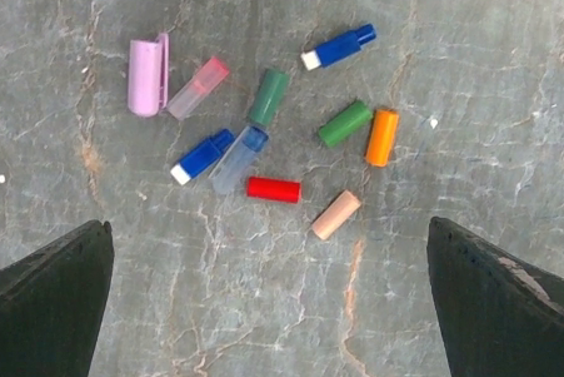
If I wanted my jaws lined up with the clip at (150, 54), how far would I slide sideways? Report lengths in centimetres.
Probably 6.2 cm to the left.

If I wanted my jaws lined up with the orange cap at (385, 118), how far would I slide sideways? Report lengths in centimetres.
Probably 6.4 cm to the right.

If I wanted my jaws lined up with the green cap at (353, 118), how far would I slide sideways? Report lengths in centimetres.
Probably 4.6 cm to the right.

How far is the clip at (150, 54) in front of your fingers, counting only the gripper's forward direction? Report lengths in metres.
Something like 0.142 m.

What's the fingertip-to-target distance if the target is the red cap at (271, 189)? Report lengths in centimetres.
About 16.2 cm from the red cap at (271, 189).

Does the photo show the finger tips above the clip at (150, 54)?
No.

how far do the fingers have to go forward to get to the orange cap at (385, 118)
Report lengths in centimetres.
Close to 12.8 cm.

